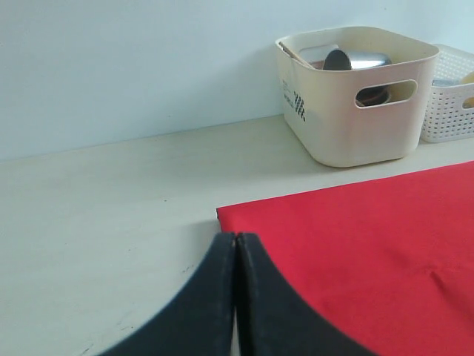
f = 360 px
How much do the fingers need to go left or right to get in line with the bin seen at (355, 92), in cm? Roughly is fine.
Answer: Roughly 15 centimetres to the right.
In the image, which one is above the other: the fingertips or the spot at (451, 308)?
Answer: In the image, the fingertips are above the spot at (451, 308).
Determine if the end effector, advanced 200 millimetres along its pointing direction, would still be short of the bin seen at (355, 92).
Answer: Yes
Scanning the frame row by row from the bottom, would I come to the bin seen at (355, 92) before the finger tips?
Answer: No.
